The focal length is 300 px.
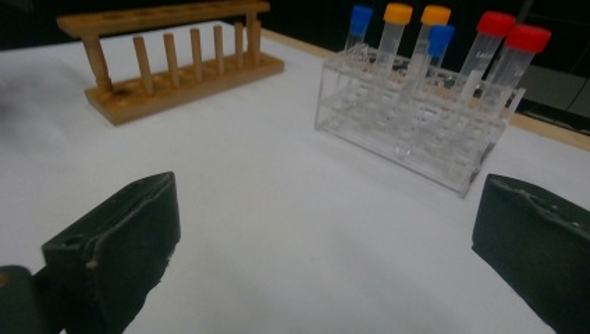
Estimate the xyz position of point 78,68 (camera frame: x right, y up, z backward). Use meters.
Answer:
(-0.285, 0.129, -0.397)

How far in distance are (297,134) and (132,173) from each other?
6.03 inches

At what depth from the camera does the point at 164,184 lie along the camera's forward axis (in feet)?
0.25

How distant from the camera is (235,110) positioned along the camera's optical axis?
0.34 m

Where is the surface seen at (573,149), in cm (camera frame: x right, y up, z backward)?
(30.2, 1.8, -32.4)

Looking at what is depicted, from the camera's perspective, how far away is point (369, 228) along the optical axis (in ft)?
0.70

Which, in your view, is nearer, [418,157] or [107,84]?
[418,157]

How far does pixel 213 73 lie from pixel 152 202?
33.9 cm

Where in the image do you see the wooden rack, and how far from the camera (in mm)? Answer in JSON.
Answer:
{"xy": [174, 63], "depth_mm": 317}

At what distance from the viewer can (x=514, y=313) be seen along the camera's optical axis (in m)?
0.17

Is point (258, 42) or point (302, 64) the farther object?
point (302, 64)

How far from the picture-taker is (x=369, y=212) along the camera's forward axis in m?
0.23

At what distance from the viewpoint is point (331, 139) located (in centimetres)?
30.4

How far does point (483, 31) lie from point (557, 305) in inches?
8.26

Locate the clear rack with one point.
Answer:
(418, 118)

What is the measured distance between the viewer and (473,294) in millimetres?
179

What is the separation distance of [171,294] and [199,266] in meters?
0.02

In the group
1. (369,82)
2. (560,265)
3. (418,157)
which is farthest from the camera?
(418,157)

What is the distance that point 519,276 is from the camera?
0.07 meters
